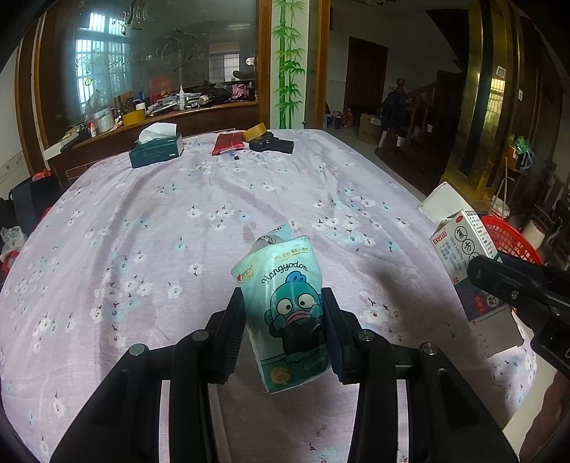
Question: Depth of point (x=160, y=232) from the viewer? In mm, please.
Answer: 281 millimeters.

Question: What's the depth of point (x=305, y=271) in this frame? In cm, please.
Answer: 11.0 centimeters.

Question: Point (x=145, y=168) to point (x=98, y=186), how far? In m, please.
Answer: 0.148 meters.

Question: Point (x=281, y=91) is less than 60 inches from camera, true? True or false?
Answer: True.

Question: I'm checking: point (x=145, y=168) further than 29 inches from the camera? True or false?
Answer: False.

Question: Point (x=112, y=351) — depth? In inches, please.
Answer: 5.6 inches.

